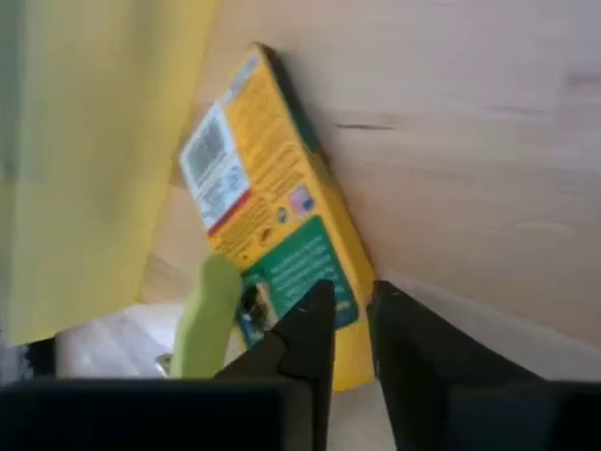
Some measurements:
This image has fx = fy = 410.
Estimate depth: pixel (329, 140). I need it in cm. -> It's about 13.1 centimeters away.
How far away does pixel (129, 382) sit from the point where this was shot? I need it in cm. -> Roughly 3.7 centimeters from the viewpoint.
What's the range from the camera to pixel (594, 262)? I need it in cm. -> 8.0 centimeters, roughly.
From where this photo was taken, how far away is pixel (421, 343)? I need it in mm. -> Roughly 69 millimeters from the viewpoint.
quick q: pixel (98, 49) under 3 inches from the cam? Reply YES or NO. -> NO
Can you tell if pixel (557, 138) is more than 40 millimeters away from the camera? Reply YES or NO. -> YES
